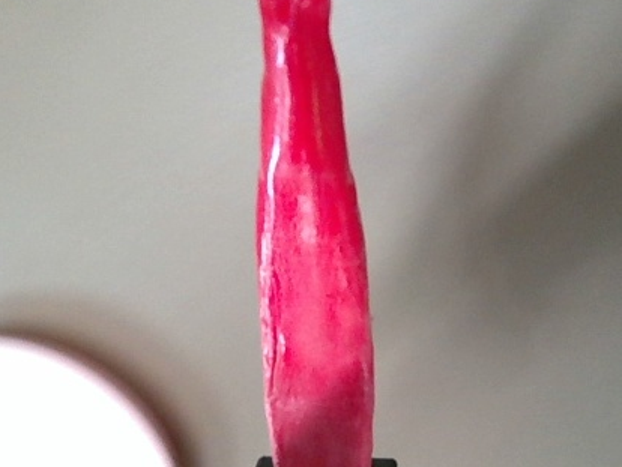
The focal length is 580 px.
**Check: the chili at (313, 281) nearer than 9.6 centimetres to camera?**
Nope.

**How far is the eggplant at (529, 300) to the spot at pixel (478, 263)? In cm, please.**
No eggplant visible.

